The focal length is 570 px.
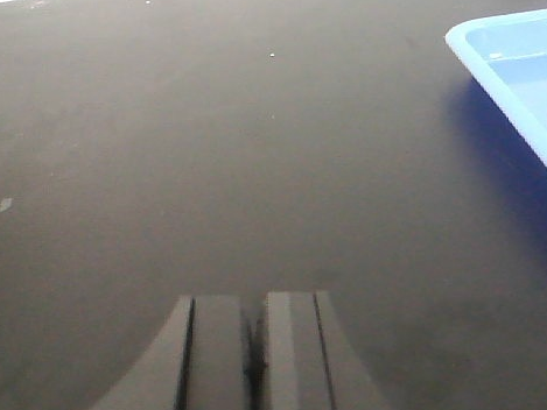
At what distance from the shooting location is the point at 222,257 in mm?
316

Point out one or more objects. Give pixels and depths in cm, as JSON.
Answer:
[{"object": "blue tray", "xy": [541, 21], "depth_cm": 45.3}]

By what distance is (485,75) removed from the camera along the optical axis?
14.78 inches

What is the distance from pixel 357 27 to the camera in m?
0.554

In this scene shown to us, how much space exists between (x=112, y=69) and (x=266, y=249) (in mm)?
308

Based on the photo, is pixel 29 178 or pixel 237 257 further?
pixel 29 178

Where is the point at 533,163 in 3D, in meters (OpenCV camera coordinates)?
(0.156, -0.025, 0.352)

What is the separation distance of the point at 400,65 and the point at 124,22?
327 mm

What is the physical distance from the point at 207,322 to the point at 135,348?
7.23 inches

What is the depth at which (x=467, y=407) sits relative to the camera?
0.233 m

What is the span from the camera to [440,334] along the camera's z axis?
0.261 meters

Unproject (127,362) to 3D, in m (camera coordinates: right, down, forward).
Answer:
(-0.067, 0.072, 0.264)

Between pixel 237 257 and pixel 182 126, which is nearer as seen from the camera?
pixel 237 257

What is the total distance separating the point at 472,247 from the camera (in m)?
0.302

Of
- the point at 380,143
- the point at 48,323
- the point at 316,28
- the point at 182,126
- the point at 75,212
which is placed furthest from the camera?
the point at 316,28

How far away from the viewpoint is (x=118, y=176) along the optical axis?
0.392m

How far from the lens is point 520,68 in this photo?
44.8 centimetres

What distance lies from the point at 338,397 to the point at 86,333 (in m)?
0.227
